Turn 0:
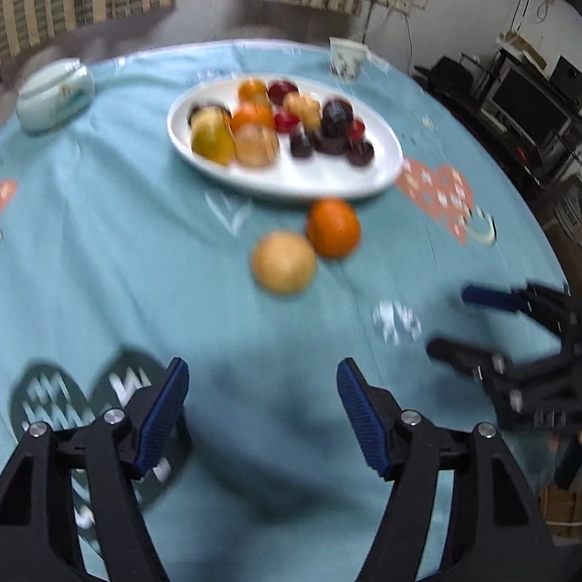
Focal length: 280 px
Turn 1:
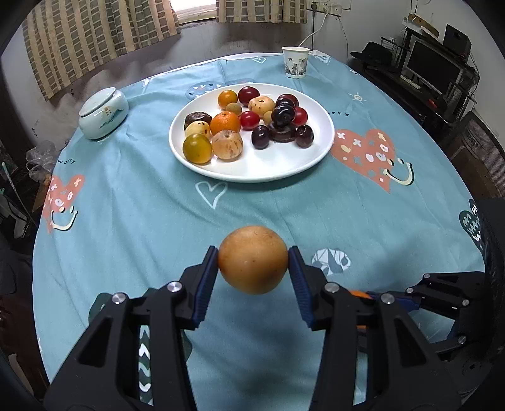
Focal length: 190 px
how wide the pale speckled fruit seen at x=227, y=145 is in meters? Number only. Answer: 0.040
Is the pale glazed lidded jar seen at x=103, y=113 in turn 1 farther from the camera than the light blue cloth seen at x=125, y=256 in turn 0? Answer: yes
